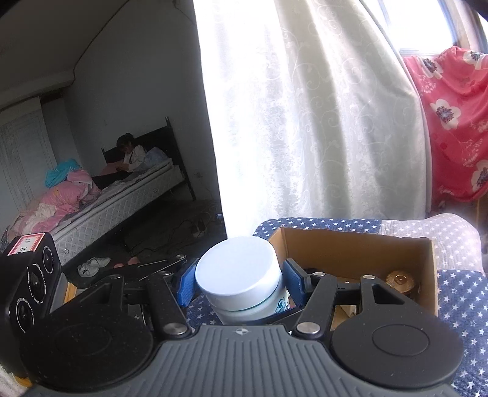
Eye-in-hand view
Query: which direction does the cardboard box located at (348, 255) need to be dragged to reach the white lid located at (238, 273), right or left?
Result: left
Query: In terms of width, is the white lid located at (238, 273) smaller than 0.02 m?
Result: no
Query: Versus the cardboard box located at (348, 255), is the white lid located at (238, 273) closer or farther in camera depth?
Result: closer
